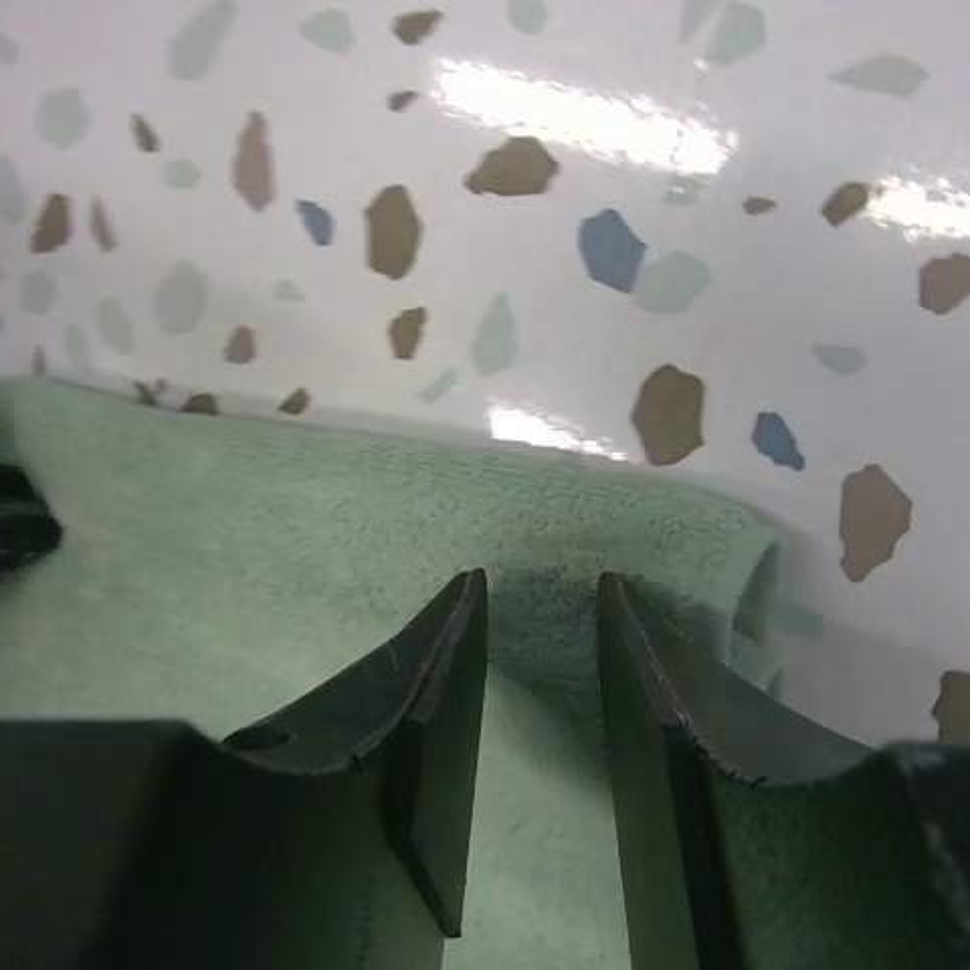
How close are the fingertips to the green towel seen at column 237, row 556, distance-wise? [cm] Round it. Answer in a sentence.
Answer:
The green towel seen at column 237, row 556 lies roughly 9 cm from the fingertips.
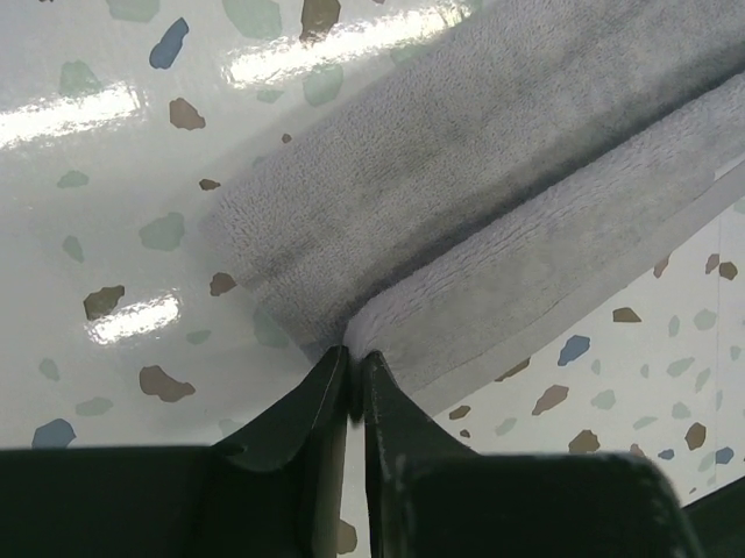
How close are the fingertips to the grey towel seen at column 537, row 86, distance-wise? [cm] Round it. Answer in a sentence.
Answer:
The grey towel seen at column 537, row 86 lies roughly 12 cm from the fingertips.
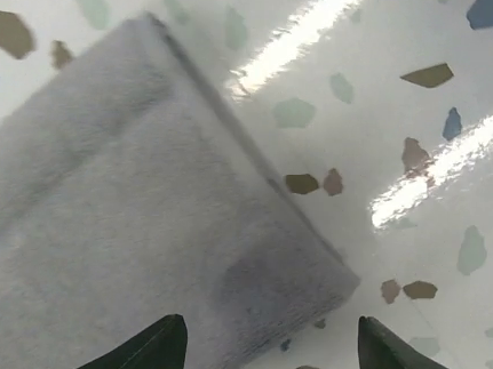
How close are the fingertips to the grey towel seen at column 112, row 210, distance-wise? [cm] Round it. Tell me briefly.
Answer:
The grey towel lies roughly 8 cm from the fingertips.
